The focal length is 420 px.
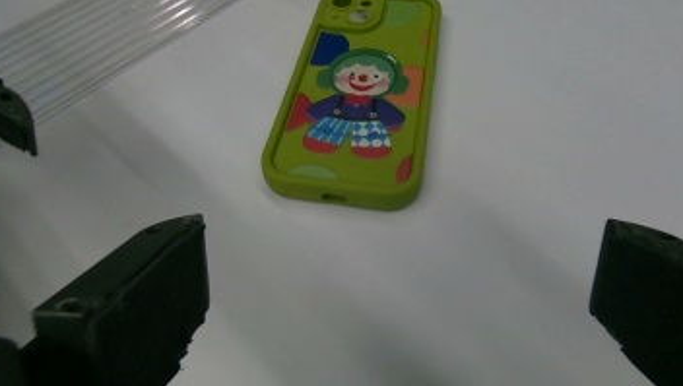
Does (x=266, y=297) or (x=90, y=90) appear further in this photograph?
(x=90, y=90)

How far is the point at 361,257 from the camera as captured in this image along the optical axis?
18.3 cm

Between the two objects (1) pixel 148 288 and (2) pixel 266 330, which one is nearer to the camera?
(1) pixel 148 288

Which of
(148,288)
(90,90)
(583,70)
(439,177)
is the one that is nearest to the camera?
(148,288)

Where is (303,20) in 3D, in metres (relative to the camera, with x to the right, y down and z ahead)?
(-0.024, -0.112, 0.276)

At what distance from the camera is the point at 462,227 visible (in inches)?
7.32

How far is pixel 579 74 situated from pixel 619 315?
19.2 centimetres

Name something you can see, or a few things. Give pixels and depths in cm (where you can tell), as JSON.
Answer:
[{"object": "green case", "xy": [359, 97], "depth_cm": 21.9}, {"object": "clear rack", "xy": [119, 26]}]

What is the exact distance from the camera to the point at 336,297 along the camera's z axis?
0.571 feet

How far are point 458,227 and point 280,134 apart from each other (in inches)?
3.78

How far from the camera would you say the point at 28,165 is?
0.755 ft

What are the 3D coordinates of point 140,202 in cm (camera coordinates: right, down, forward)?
(-9.8, 0.5, 21.0)

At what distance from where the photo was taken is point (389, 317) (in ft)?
0.550

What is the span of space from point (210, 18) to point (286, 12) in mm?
51

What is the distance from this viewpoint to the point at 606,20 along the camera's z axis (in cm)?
25.2

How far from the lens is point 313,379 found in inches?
6.23

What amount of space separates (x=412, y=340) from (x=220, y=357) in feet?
0.248

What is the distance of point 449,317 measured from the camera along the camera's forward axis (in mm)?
165
